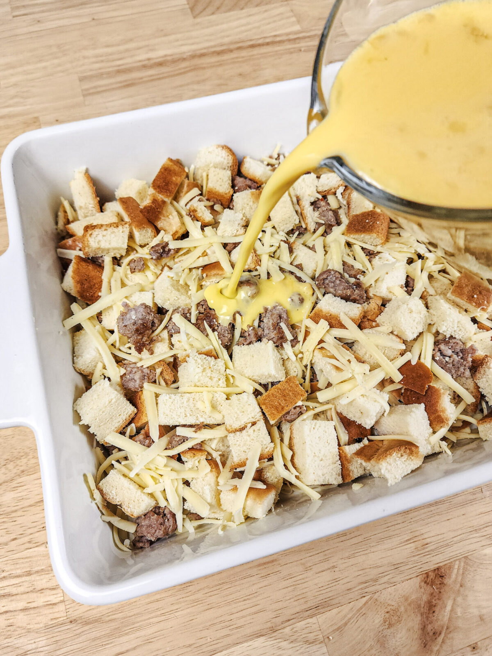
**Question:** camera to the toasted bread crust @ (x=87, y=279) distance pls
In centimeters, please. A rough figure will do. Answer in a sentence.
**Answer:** The toasted bread crust @ (x=87, y=279) has a depth from the camera of 37 cm.

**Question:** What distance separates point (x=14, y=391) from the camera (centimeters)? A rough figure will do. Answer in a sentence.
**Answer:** Seen from the camera, point (x=14, y=391) lies at a depth of 31 cm.

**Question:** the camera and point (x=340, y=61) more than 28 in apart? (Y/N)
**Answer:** N

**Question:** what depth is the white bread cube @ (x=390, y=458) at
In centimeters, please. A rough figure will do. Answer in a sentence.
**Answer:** Measured from the camera, the white bread cube @ (x=390, y=458) is 32 cm away.

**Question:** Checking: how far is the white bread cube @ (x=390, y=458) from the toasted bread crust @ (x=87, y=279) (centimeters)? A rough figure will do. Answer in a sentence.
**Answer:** The white bread cube @ (x=390, y=458) and the toasted bread crust @ (x=87, y=279) sit about 18 cm from each other.

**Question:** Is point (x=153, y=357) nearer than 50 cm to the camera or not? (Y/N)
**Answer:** Y

